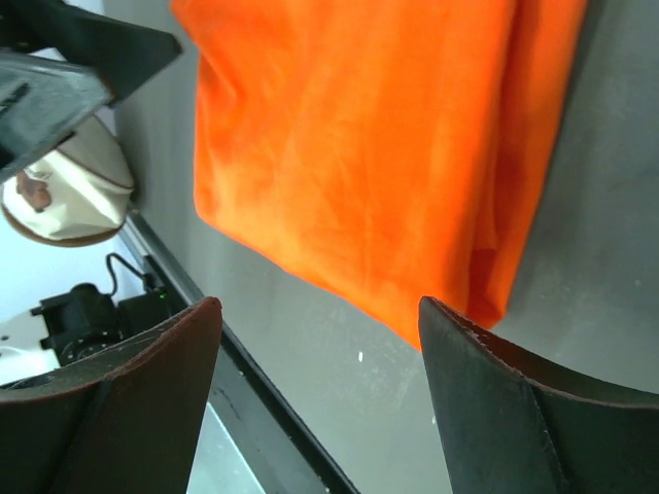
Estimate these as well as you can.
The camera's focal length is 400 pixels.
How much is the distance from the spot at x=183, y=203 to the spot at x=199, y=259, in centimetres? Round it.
7
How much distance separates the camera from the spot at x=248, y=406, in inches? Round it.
17
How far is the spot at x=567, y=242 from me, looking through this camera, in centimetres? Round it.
16
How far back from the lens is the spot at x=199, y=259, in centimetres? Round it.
46
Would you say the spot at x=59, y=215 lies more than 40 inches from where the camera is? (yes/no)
No
